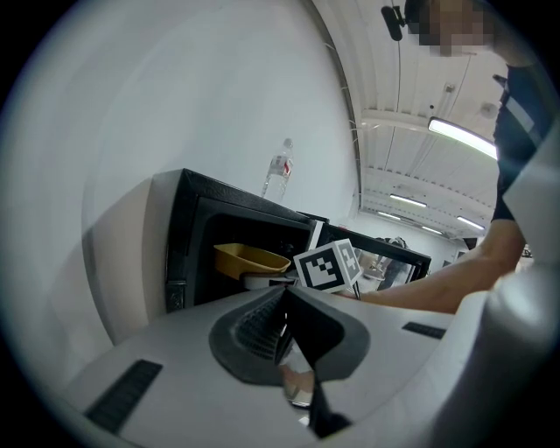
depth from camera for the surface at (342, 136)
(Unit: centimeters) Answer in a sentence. The camera is separated from the surface at (342, 136) by 149 cm.
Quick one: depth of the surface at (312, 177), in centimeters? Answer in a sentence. In camera coordinates, the surface at (312, 177) has a depth of 112 cm.
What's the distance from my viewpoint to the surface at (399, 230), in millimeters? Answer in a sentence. The surface at (399, 230) lies at roughly 4564 mm from the camera.
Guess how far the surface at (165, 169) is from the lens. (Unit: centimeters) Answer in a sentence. The surface at (165, 169) lies at roughly 30 cm from the camera.
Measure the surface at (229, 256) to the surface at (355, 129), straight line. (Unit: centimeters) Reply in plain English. Straight-line distance, the surface at (229, 256) to the surface at (355, 129): 255 cm.
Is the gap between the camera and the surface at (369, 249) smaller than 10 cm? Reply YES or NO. NO.
